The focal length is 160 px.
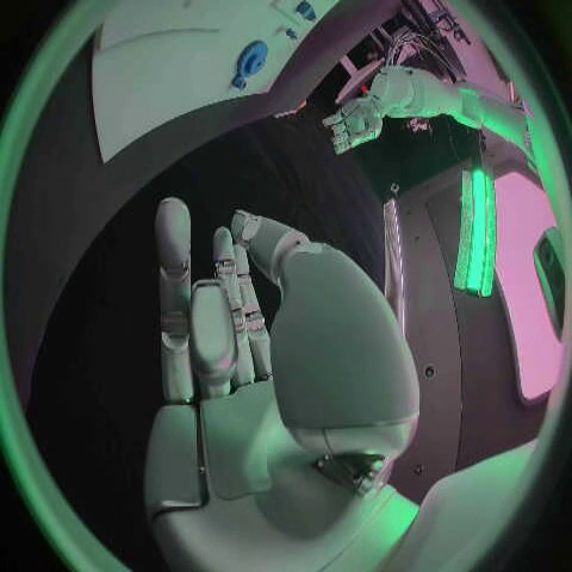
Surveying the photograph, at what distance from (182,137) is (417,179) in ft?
10.36

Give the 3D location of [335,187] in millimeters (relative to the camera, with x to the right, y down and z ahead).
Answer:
(517, -758, 1420)

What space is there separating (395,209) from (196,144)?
2.88 m

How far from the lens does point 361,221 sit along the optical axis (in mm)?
1667

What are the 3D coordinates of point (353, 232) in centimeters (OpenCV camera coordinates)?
(70.9, -41.3, 149.3)

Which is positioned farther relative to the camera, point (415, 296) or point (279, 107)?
point (415, 296)

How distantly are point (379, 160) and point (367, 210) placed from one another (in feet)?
3.30

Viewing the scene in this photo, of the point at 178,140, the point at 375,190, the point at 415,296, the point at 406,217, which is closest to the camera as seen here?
the point at 178,140

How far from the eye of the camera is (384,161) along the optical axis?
2.04 metres

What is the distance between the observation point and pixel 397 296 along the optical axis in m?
1.62

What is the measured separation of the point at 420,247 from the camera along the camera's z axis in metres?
1.56

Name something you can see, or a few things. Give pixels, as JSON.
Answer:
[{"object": "gear", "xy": [250, 61]}]

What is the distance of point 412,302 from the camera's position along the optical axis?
4.654ft

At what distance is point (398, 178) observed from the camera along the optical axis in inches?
80.51

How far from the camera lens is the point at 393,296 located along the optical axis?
1.66 m

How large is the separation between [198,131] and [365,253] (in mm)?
1736

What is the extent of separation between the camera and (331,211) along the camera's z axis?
130.7 cm

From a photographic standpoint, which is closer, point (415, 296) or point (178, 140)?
point (178, 140)
